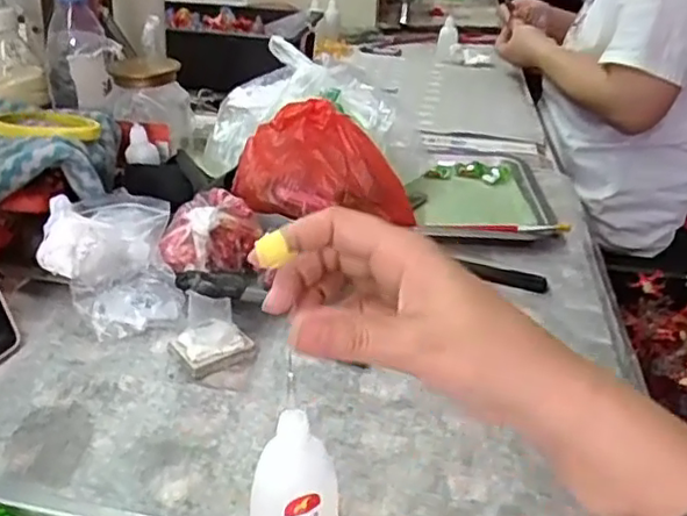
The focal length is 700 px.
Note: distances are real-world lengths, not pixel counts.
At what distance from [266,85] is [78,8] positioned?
0.212 metres

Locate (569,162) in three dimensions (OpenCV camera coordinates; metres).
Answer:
(0.343, -0.146, 1.087)

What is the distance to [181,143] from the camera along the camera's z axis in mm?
727

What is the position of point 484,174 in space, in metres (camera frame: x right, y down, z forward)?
(0.153, -0.091, 0.774)

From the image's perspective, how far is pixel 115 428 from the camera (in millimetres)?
425

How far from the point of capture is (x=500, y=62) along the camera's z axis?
1.223 m

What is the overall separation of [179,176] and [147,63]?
0.566 feet

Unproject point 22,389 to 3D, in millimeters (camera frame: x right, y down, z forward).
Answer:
(-210, 86, 446)

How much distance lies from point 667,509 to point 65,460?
313 mm

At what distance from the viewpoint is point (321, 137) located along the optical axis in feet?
2.007

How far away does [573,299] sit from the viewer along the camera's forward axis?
1.882ft

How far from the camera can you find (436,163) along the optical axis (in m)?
0.780

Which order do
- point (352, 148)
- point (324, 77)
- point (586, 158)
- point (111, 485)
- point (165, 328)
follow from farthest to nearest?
point (586, 158)
point (324, 77)
point (352, 148)
point (165, 328)
point (111, 485)

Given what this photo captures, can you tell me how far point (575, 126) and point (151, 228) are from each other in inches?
29.60

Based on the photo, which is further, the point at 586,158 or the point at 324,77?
the point at 586,158

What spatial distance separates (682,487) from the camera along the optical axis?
29.0 cm

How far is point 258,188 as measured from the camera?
616mm

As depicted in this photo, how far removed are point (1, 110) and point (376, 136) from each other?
14.45 inches

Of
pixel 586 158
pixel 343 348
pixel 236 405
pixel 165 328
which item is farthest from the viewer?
pixel 586 158

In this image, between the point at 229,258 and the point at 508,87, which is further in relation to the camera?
the point at 508,87

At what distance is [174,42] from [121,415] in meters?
0.740

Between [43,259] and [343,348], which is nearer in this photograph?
[343,348]

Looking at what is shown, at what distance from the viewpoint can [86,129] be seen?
61.1cm
